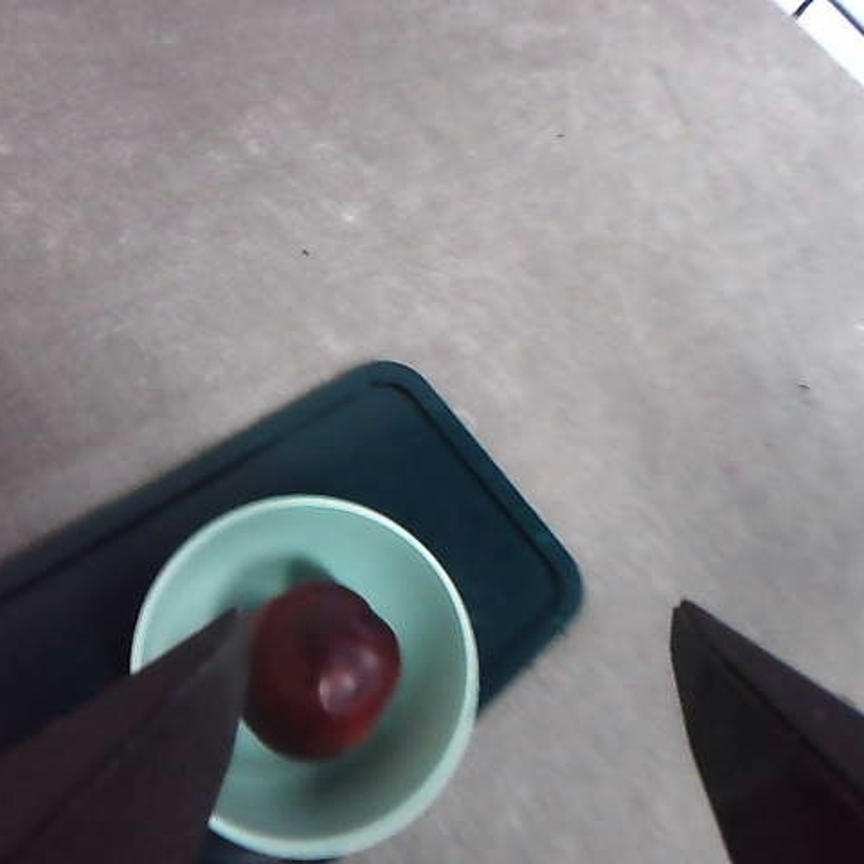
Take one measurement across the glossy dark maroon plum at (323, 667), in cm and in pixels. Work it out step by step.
True size ≈ 6.2 cm
Opposite edges: (317, 756), (330, 582)
Apparent size = √((330 - 317)² + (756 - 582)²) = 174 px
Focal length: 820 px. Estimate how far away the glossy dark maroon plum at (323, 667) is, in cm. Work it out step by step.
Distance = focal length × true size / apparent size = 820 × 6.2 / 174 = 29.2 cm
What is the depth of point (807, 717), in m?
0.087
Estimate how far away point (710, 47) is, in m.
0.699
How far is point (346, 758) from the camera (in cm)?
31.9
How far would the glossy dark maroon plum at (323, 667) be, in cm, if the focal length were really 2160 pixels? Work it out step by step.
Distance = focal length × true size / apparent size = 2160 × 6.2 / 174 = 77.0 cm
